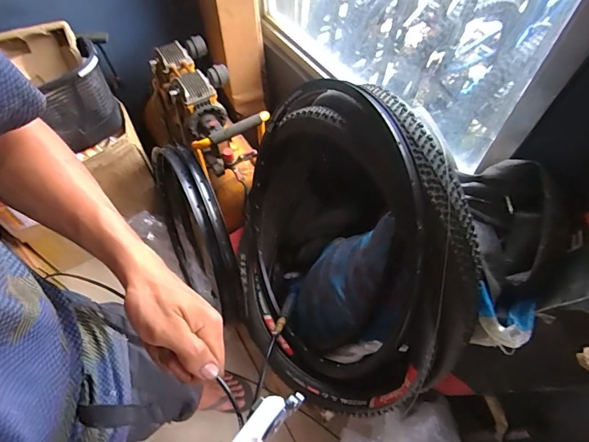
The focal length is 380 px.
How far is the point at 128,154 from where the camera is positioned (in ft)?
3.850

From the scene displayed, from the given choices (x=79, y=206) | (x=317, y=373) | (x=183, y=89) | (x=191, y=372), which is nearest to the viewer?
(x=191, y=372)

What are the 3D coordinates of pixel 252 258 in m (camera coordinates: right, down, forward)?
(-0.120, 0.107, 1.087)

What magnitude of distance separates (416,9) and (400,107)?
118.2cm

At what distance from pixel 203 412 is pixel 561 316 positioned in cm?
99.5

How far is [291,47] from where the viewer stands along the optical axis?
1246 mm

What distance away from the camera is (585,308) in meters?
0.540

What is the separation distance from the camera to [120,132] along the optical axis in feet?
3.772

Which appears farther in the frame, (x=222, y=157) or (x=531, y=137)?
(x=222, y=157)

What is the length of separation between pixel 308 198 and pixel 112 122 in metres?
0.630

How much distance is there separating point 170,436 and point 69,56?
3.709 ft

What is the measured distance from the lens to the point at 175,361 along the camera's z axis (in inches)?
12.84

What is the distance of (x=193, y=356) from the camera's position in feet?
1.021

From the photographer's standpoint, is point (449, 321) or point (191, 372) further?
point (449, 321)

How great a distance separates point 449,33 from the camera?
1.185 meters

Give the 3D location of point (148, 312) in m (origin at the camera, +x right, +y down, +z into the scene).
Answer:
(-0.122, 0.076, 0.321)

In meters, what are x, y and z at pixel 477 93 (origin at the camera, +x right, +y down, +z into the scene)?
(0.534, -0.373, 1.114)

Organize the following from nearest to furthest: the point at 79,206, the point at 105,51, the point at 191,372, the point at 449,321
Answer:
the point at 191,372 < the point at 79,206 < the point at 449,321 < the point at 105,51

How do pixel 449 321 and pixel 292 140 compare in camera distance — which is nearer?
pixel 449 321

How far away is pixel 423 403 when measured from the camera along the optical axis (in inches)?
43.68

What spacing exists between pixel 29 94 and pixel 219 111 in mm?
901

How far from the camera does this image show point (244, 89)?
1.390 meters

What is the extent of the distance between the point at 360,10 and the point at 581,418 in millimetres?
1795
